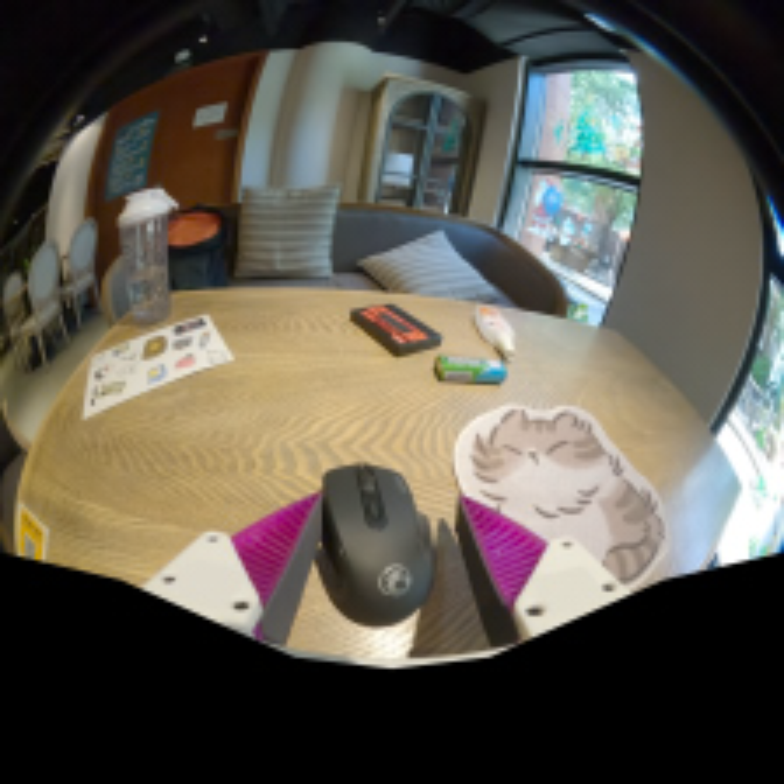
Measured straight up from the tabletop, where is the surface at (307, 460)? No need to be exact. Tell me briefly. The surface at (307, 460) is 0cm above the tabletop.
